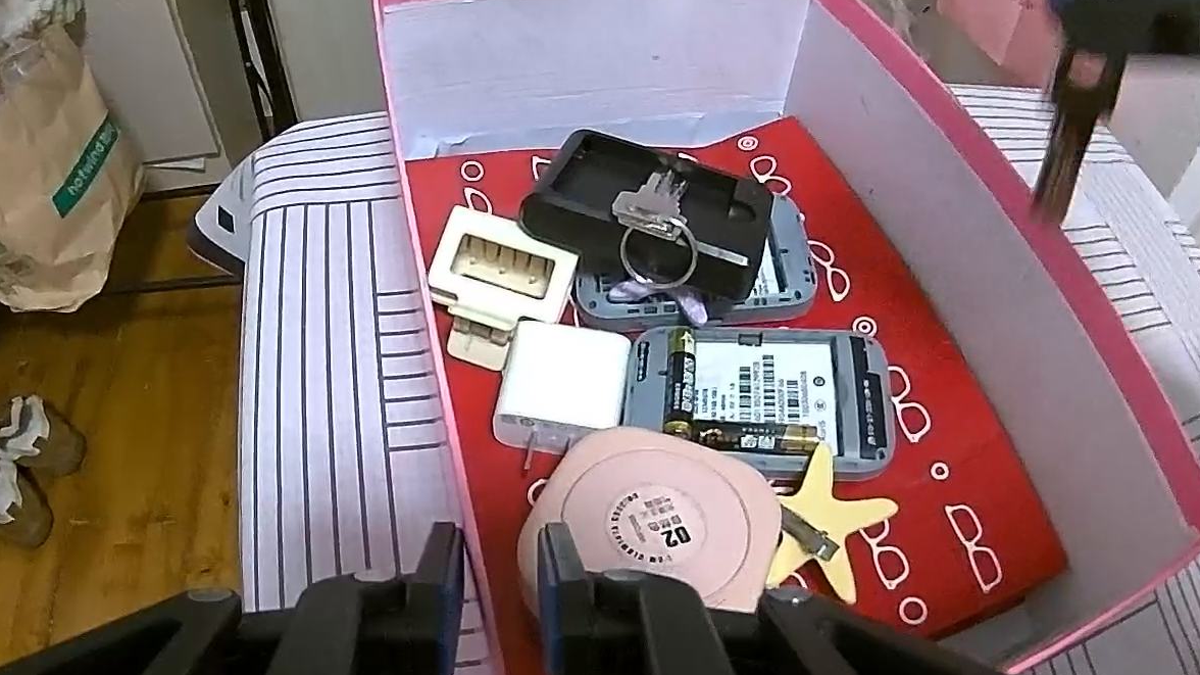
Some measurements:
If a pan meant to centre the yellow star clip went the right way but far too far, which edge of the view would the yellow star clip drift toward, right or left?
left
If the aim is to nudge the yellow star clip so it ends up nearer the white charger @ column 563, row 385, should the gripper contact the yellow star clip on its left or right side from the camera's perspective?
right
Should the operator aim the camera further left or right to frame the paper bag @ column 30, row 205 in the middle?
left
